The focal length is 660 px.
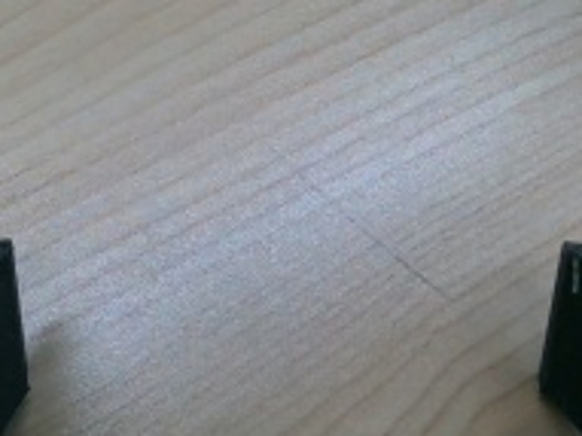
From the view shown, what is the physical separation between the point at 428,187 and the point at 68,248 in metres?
0.068

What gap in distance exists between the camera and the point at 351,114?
0.445ft

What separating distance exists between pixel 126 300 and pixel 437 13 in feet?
0.306

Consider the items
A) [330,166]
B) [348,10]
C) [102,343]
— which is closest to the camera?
[102,343]

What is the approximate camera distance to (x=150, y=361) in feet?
0.354

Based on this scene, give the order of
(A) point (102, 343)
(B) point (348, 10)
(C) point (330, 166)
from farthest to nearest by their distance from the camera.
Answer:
(B) point (348, 10) → (C) point (330, 166) → (A) point (102, 343)

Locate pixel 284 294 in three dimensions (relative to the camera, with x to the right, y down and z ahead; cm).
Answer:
(-0.1, 1.3, 11.5)

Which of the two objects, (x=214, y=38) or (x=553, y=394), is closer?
(x=553, y=394)

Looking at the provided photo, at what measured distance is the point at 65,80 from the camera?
131 millimetres

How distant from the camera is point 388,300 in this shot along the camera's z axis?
118mm

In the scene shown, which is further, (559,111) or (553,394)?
(559,111)

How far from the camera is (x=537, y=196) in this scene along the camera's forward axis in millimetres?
132

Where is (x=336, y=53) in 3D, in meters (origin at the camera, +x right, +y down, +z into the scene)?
(0.009, -0.035, 0.143)

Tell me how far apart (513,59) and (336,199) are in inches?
2.12

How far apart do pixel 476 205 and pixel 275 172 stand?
0.038 metres

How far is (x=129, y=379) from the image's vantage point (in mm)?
106

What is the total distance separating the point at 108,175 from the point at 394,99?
60 mm

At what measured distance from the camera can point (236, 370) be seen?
108mm

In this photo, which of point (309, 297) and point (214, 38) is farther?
point (214, 38)

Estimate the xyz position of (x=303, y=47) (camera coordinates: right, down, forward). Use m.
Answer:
(0.002, -0.036, 0.143)

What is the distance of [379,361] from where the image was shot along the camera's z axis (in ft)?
0.368

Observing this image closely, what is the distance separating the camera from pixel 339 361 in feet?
0.365

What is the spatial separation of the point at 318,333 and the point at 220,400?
0.020 m
